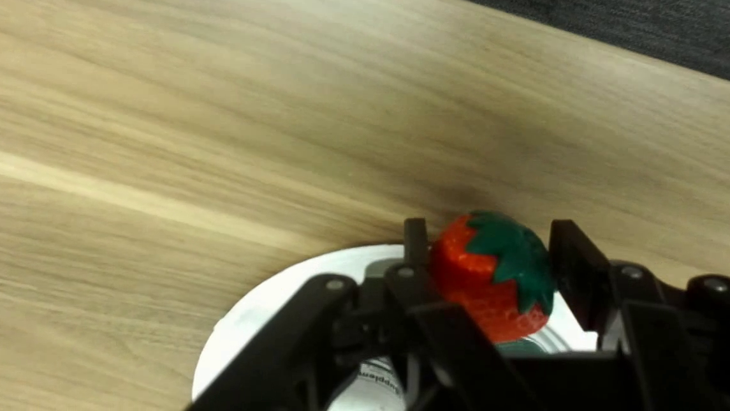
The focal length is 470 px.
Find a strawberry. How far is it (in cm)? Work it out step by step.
Location: (493, 280)
Endpoints: (447, 226), (547, 319)
Apparent size = √((547 − 447)² + (319 − 226)²) = 137 px
Real size ≈ 4.4 cm
Distance from the camera = focal length × real size ÷ apparent size = 470 × 4.4 ÷ 137 = 15.1 cm
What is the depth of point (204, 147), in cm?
21.0
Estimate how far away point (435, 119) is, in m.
0.20
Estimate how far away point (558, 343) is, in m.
0.22
